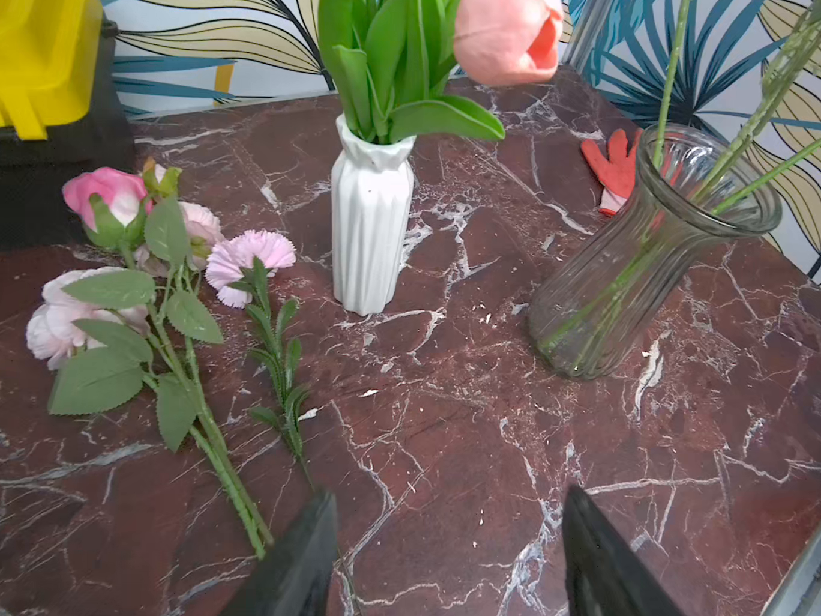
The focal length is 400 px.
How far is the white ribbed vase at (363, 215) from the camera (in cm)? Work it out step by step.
Actual span: about 5.7 cm
Edge pixels: (332, 213), (407, 219)
Span in pixels = sqrt((407 - 332)^2 + (219 - 213)^2) = 75 px
Depth = focal length * actual span / span in pixels = 400 * 5.7 / 75 = 30.4 cm
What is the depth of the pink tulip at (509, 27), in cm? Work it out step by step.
Actual span: about 3.9 cm
Edge pixels: (455, 22), (561, 33)
Span in pixels = sqrt((561 - 455)^2 + (33 - 22)^2) = 107 px
Depth = focal length * actual span / span in pixels = 400 * 3.9 / 107 = 14.6 cm
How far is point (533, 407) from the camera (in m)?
0.381
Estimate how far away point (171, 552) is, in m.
0.265
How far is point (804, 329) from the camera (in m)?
0.530
